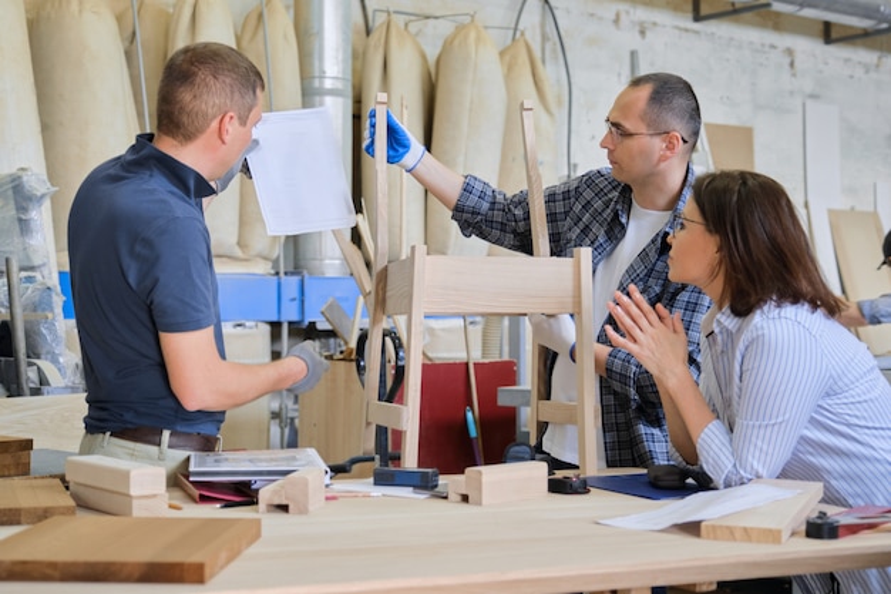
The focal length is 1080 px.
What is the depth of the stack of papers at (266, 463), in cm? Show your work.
Endpoints: (187, 468), (326, 463)
True size ≈ 23.1 cm
Apparent size = √((326 - 187)² + (468 - 463)²) = 139 px
Depth = focal length × true size / apparent size = 1080 × 23.1 / 139 = 179.5 cm
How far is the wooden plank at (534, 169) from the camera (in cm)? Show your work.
Endpoints: (526, 100), (541, 256)
True size ≈ 37.1 cm
Apparent size = √((541 - 526)² + (256 - 100)²) = 157 px
Depth = focal length × true size / apparent size = 1080 × 37.1 / 157 = 255.2 cm
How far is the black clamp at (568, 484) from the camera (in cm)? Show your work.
Endpoints: (547, 484), (588, 484)
True size ≈ 7.0 cm
Apparent size = 588 - 547 = 41 px
Depth = focal length × true size / apparent size = 1080 × 7.0 / 41 = 184.4 cm
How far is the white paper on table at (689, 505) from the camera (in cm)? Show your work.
Endpoints: (603, 525), (788, 488)
True size ≈ 27.5 cm
Apparent size = √((788 - 603)² + (525 - 488)²) = 189 px
Depth = focal length × true size / apparent size = 1080 × 27.5 / 189 = 157.1 cm
